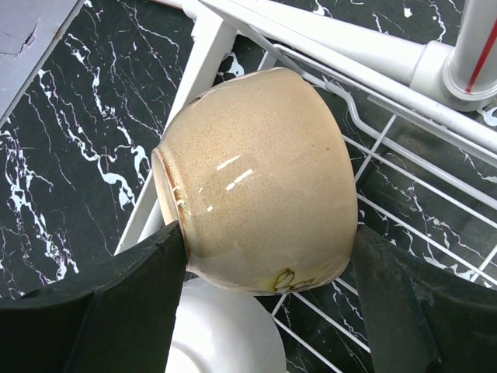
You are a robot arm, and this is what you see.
The left/right gap between the gripper fingers and the tipped bowl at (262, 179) measures 0.002 m left.
